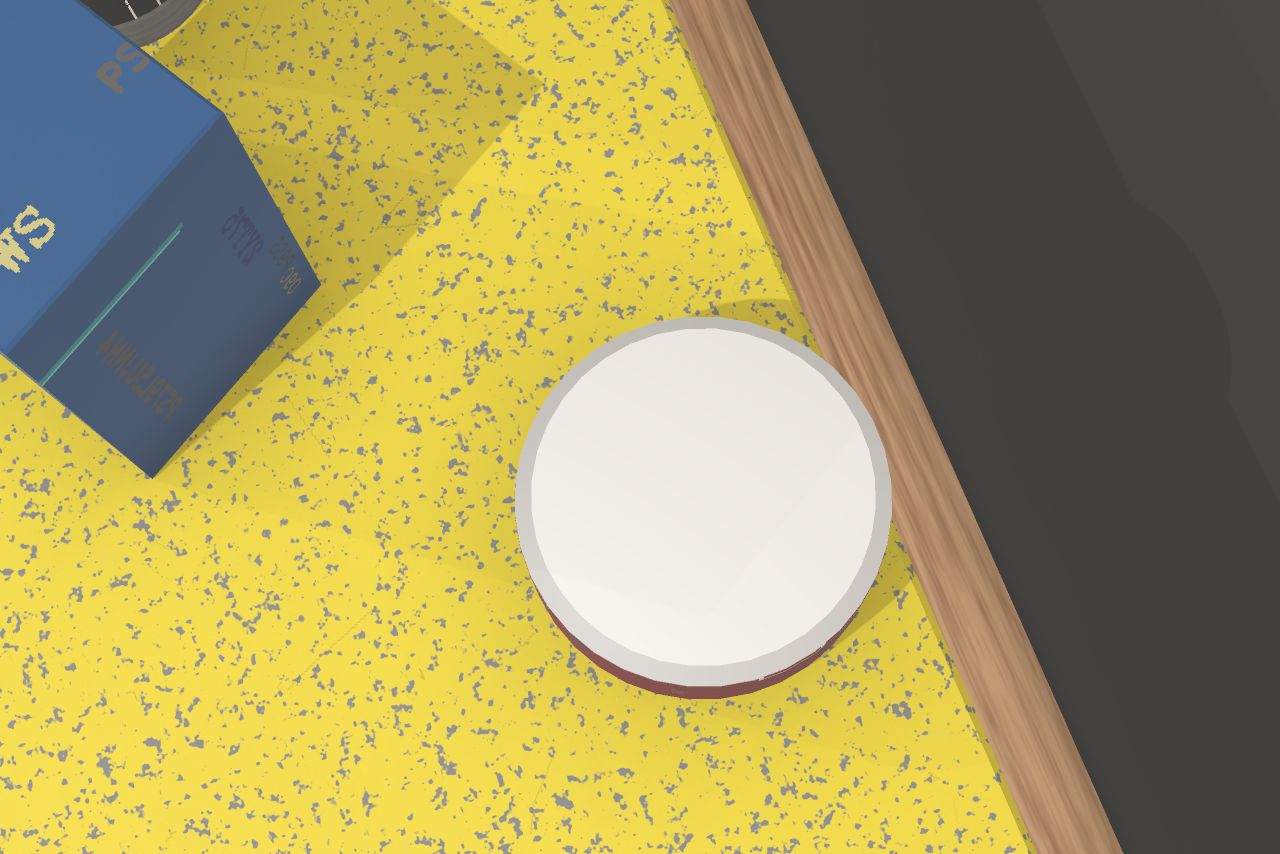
Query: Say the depth of the point at (x=65, y=301). Round it. Use a full sentence.
Result: The point at (x=65, y=301) lies at roughly 0.40 m from the camera.
Query: For this image, determine the depth of the can at (x=703, y=506). Round it. Use a full sentence.
Result: The estimated depth of the can at (x=703, y=506) from the camera is 0.46 m.
Query: Which is the far one, the point at (x=709, y=707) or the point at (x=1230, y=677)? Use a full sentence.
Result: Of the point at (x=709, y=707) and the point at (x=1230, y=677), the one with the larger depth is the point at (x=1230, y=677).
Query: How long would a straight line from the can at (x=703, y=506) to the point at (x=531, y=524) be? Round it. Use a full sentence.
Result: The point at (x=531, y=524) lies at a distance from the can at (x=703, y=506) of about 0.04 m.
Query: Distance of the point at (x=1207, y=524) from the lens? Round it. Tell me briefly.
Result: The point at (x=1207, y=524) sits 0.89 m from the camera.
Query: What is the depth value of the point at (x=1085, y=398)? Round it. Use a full sentence.
Result: In this image, the depth of the point at (x=1085, y=398) is roughly 0.99 m.
Query: What is the Euclidean distance between the point at (x=1230, y=677) and the point at (x=608, y=494)? Round it. Use a full sentence.
Result: Measured point to point, the point at (x=1230, y=677) and the point at (x=608, y=494) are 0.55 m apart.
